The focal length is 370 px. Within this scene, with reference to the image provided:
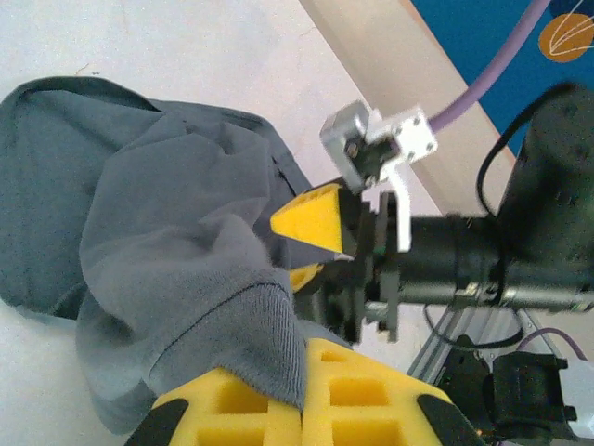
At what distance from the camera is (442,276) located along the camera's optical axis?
8.19 inches

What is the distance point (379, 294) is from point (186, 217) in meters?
0.21

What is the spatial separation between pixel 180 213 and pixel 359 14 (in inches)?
20.45

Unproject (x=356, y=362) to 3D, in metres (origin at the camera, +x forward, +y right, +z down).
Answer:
(0.076, 0.012, 0.029)

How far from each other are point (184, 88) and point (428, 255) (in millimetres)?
347

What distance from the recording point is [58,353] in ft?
0.88

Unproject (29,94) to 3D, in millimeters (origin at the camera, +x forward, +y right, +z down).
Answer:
(318, -237, -113)

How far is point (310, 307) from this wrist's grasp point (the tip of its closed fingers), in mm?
86

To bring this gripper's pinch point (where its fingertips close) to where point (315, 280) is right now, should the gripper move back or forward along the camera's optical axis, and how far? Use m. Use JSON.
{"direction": "forward", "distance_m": 0.095}

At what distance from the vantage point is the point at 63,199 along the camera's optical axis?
30.5 cm

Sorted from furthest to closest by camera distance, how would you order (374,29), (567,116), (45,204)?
(374,29), (45,204), (567,116)

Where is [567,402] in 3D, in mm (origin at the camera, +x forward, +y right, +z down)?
(351, 262, 175)

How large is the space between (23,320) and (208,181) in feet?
0.62

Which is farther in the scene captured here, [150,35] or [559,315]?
[559,315]

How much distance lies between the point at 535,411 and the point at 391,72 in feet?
1.79

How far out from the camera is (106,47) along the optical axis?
1.272ft

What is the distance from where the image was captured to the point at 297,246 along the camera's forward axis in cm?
42.1

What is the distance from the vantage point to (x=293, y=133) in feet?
1.65

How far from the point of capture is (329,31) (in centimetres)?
68.1

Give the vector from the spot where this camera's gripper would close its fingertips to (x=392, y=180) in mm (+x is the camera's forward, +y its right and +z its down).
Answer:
(98, 48, -57)

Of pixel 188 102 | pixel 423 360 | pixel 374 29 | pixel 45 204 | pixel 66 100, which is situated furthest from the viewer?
pixel 374 29

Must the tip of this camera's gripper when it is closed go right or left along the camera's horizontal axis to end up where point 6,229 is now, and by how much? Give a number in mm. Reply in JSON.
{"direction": "left", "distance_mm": 219}

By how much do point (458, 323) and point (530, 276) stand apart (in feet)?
1.28

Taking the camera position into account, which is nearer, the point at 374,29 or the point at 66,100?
the point at 66,100

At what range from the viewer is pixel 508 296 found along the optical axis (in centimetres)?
20.2

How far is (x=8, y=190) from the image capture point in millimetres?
285
